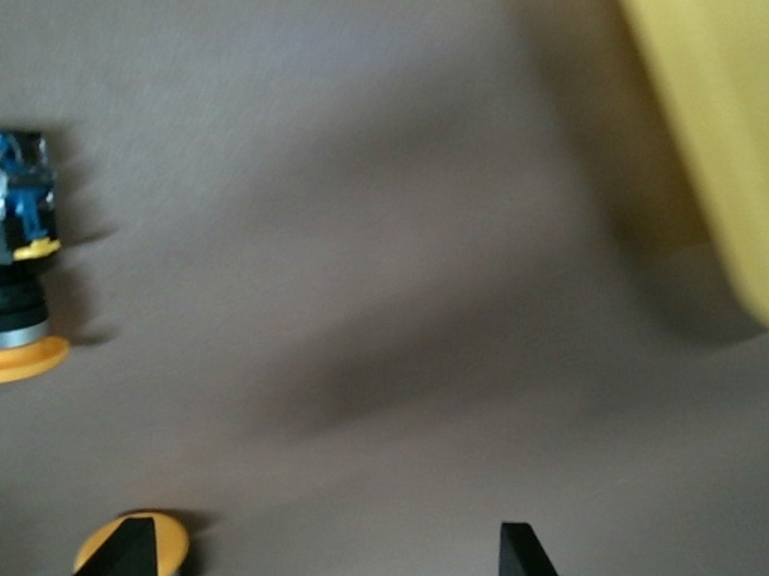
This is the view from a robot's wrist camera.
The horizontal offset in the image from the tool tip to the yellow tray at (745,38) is 12.7 cm right.
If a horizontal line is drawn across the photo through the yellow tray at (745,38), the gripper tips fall below it.
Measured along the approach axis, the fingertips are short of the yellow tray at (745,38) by 3.1 cm.
